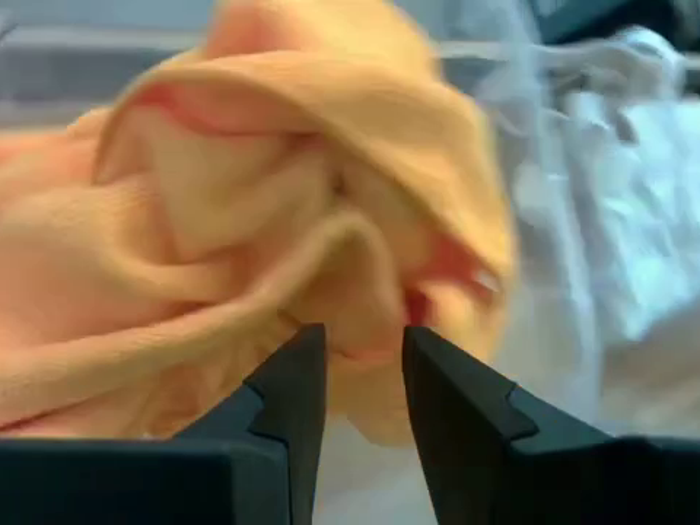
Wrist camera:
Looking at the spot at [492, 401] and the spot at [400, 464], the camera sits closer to the spot at [492, 401].
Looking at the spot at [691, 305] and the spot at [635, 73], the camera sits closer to the spot at [635, 73].
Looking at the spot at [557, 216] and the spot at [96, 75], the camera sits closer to the spot at [96, 75].
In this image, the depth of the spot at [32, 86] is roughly 23.5 cm.
